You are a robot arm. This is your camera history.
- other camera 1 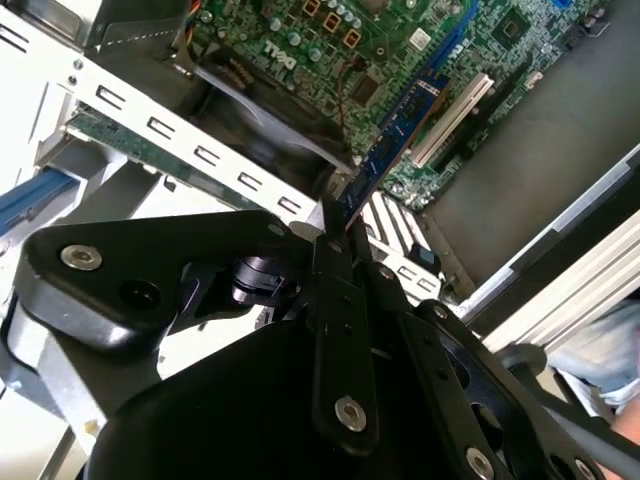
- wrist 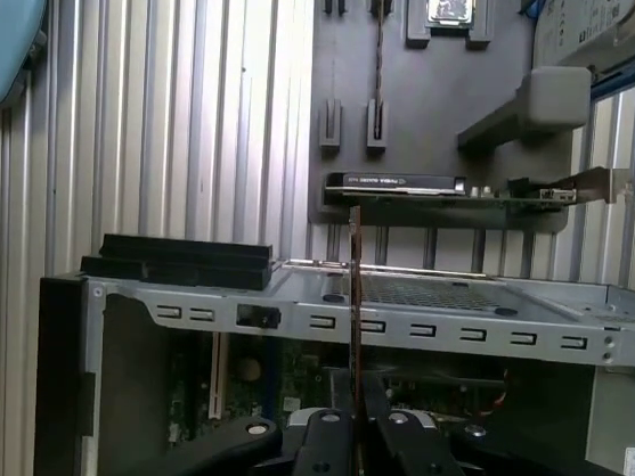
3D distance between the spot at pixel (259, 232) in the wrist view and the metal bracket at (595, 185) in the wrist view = 0.24 m
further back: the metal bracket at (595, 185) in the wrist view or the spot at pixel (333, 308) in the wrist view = the metal bracket at (595, 185) in the wrist view
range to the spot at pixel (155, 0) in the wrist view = 0.36 m
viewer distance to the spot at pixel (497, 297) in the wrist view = 0.25 m
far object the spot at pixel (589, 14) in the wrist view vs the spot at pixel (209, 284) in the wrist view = the spot at pixel (589, 14) in the wrist view
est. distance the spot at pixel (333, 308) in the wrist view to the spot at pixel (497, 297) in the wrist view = 0.11 m
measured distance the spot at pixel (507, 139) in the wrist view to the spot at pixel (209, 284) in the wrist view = 0.22 m
